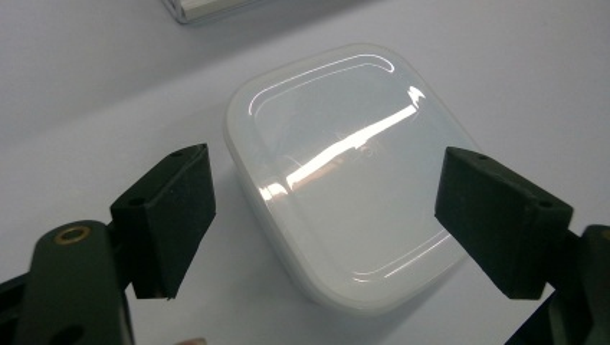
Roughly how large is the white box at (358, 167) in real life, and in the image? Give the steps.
Real size ≈ 12.2 cm
Opposite edges: (298, 62), (427, 287)
Size in pixels = √((427 − 298)² + (287 − 62)²) = 259 px
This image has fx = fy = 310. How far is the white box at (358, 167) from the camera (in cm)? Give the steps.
Depth = focal length × real size / size in pixels = 310 × 12.2 / 259 = 14.6 cm
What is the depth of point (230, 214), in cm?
19.1
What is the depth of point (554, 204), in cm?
7.1
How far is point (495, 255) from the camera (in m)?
0.082
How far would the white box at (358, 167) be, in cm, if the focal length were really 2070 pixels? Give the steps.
Depth = focal length × real size / size in pixels = 2070 × 12.2 / 259 = 97.5 cm
